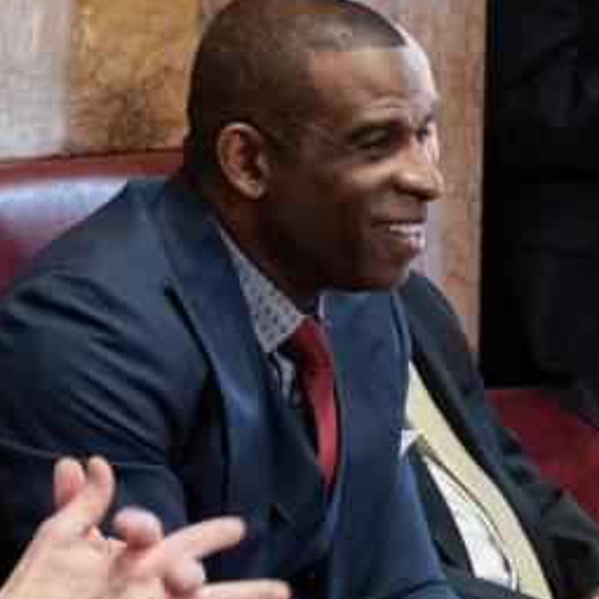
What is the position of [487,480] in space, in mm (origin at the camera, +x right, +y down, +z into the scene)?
(221, 212, 3320)

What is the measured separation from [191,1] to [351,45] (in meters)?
0.82

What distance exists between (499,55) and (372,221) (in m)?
1.31

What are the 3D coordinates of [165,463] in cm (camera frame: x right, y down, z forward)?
(-13, 16, 273)

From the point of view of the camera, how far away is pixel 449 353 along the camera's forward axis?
3.39 m

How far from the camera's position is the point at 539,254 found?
4206mm

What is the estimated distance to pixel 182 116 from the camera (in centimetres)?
364

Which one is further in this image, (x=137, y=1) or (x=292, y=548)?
(x=137, y=1)

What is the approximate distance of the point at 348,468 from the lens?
2.86 metres

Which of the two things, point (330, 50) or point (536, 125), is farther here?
point (536, 125)

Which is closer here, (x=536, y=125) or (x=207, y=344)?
(x=207, y=344)

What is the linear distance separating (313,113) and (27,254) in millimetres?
355

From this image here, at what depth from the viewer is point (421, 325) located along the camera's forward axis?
11.0 feet

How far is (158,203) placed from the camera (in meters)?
2.88

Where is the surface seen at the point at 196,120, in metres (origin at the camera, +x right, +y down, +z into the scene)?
(-0.11, -0.18, 2.93)

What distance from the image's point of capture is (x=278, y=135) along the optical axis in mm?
2869

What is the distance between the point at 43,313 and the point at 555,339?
1.62 meters

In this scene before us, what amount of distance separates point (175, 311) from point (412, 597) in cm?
43

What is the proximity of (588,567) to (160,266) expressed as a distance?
80 centimetres

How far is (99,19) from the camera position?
3507 millimetres

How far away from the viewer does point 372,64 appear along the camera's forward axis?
2.87 m
